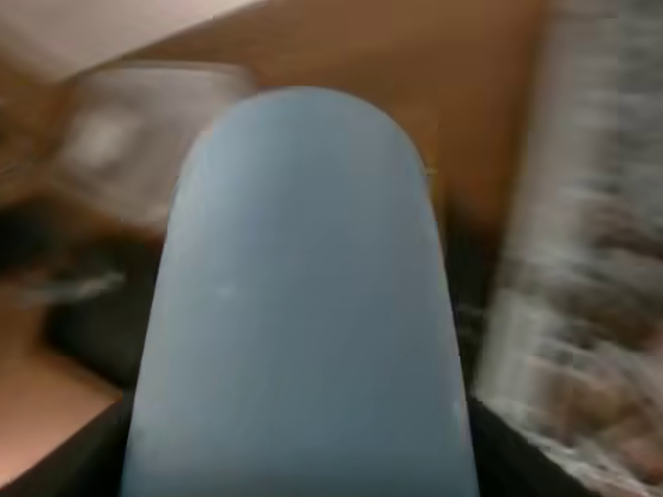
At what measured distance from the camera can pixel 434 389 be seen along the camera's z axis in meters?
0.075

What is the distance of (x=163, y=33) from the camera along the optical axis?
80.1 cm

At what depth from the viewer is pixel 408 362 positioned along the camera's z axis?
7.4cm

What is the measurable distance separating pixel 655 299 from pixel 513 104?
209 mm

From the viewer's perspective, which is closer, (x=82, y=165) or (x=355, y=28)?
(x=355, y=28)

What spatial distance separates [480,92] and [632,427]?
1.025 feet

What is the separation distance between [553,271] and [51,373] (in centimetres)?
69.6

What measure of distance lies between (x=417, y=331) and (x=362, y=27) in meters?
0.569

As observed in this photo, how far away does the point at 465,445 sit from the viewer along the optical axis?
0.074m

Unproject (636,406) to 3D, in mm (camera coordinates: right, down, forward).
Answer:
(201, 104, 315)

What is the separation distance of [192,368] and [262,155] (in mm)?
42

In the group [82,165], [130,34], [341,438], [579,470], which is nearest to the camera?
[341,438]

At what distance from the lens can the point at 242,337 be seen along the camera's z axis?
0.071 meters

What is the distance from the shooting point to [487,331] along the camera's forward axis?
379 mm

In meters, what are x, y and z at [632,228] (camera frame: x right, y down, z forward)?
(0.215, -0.014, 0.342)

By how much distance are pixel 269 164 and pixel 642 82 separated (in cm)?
39.8

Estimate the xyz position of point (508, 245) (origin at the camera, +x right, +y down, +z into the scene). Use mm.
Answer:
(149, -2, 397)

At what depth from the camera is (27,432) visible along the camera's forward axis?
0.651 meters

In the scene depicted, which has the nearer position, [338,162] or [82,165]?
[338,162]

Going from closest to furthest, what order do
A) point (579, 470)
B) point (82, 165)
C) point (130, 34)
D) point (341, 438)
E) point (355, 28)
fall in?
point (341, 438) → point (579, 470) → point (355, 28) → point (82, 165) → point (130, 34)

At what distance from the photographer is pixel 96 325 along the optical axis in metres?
0.644

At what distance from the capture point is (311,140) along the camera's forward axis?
0.295ft

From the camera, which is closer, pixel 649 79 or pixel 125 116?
pixel 649 79
